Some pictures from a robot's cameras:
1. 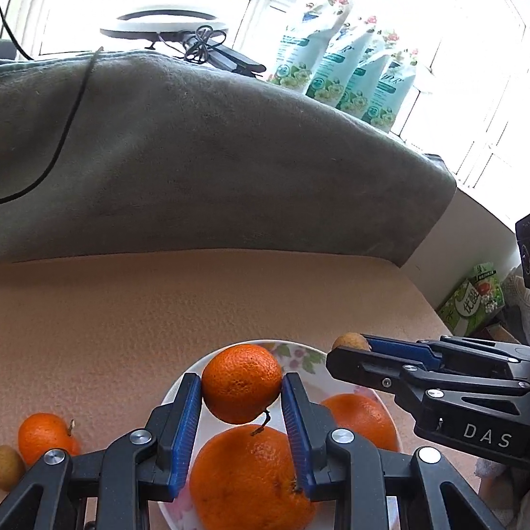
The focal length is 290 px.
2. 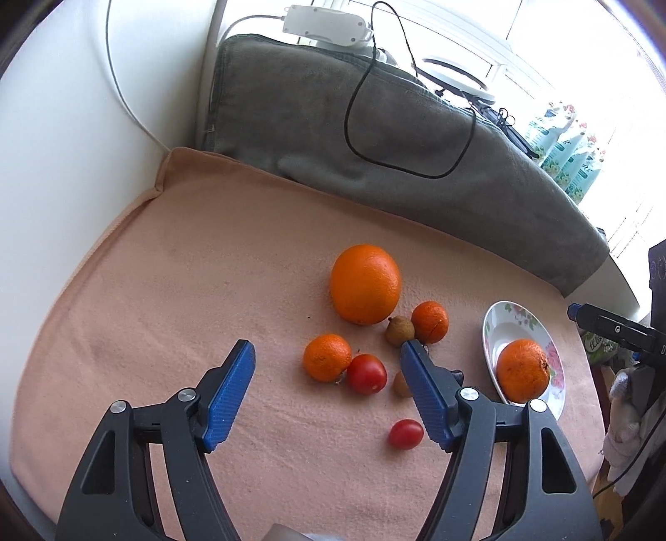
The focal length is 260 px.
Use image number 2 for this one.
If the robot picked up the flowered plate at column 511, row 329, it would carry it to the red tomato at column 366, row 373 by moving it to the left in the frame.
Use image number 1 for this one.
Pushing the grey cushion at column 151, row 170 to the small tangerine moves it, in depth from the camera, closer
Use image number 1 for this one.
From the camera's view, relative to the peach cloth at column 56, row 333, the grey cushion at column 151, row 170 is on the right.
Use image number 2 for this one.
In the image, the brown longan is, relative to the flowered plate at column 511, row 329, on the left.
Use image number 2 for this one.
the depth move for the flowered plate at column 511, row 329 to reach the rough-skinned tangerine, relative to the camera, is closer
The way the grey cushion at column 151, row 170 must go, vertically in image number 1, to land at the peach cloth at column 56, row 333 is down.
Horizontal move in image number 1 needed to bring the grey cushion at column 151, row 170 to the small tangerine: right.
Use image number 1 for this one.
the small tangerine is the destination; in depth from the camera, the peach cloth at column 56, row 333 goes closer
